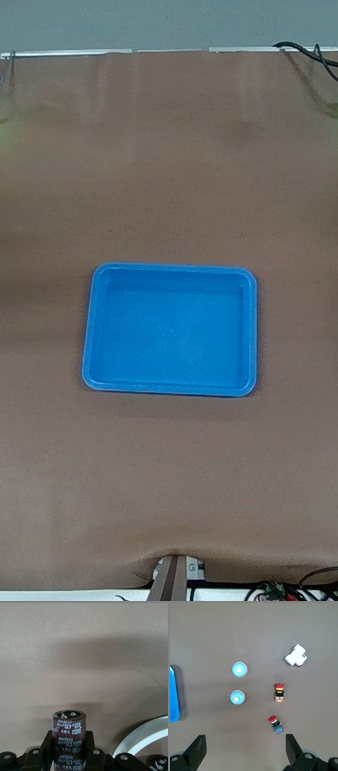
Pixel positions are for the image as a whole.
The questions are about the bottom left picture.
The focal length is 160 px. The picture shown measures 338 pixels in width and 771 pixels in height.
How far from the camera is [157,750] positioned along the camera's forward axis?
0.186 m

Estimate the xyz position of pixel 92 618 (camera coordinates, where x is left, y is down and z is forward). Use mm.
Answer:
(-8, -67, 154)

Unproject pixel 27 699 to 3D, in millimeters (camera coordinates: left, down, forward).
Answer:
(64, 15, 175)

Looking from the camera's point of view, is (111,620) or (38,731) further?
(38,731)

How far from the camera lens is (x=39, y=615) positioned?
6.09 inches

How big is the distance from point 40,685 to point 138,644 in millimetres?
110

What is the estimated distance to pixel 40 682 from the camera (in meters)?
0.170

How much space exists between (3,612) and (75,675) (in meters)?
0.096

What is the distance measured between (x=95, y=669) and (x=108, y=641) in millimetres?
31

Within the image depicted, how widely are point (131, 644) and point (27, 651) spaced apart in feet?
0.352

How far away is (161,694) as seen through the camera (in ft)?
0.558

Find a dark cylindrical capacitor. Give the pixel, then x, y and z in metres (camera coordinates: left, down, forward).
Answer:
[68, 743], at (0.014, 0.048, 0.133)

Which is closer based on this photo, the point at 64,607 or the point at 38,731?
the point at 64,607

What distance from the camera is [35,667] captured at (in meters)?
0.167

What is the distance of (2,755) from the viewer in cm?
10.8

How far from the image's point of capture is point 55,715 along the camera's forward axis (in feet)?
0.471

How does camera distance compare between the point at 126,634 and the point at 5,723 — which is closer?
the point at 126,634

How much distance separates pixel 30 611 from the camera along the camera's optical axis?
15.4 centimetres
